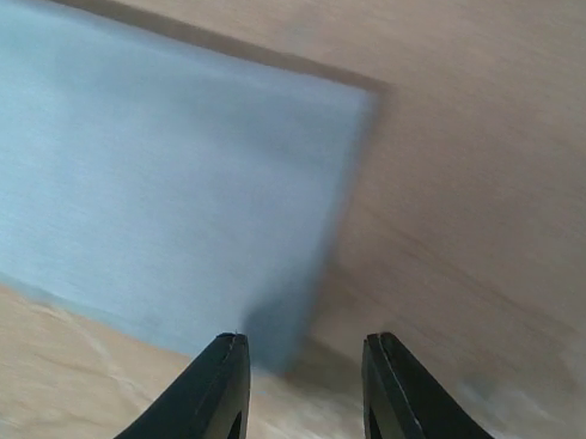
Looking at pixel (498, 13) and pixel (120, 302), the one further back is pixel (120, 302).
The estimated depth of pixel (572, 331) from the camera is 9 cm.
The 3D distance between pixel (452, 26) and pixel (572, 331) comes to 6 cm.
